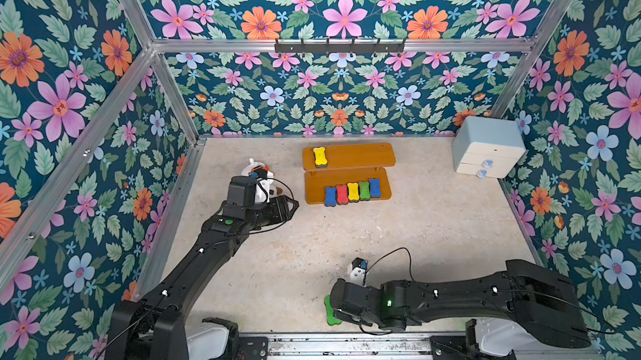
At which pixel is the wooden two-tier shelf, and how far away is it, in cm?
(359, 173), 109.1 cm
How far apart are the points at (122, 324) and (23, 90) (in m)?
0.50
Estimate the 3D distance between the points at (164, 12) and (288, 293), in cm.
88.6
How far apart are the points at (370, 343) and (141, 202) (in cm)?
78.2
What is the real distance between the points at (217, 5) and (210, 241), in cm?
68.0
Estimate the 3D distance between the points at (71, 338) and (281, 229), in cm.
55.0
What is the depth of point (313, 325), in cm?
79.8
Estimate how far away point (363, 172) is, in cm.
109.8
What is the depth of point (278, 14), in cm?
89.6
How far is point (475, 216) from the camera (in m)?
1.01
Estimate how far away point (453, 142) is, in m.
1.19
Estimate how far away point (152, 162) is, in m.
1.01
